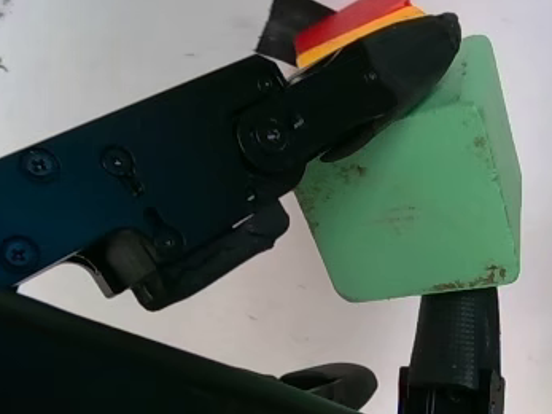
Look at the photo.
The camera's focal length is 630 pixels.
From the lens, the surface at (310,347) is about 36.4 cm away.
Along the camera's viewing axis, the surface at (26,91) is 29.9 cm out.
From where the picture was taken, the surface at (239,26) is about 28.7 cm away.
The camera is separated from the surface at (290,341) by 36.2 cm.
Along the camera's viewing axis, the surface at (530,105) is 30.3 cm out.
The depth of the surface at (67,21) is 28.6 cm.
